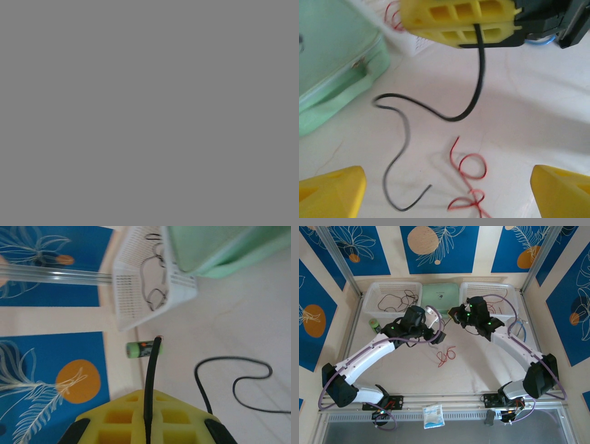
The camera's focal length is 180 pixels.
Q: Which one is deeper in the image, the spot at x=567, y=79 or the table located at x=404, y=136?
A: The spot at x=567, y=79 is the more distant one.
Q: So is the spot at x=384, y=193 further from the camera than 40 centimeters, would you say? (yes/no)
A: no
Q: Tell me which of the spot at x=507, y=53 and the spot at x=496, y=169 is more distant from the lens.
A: It's the spot at x=507, y=53.
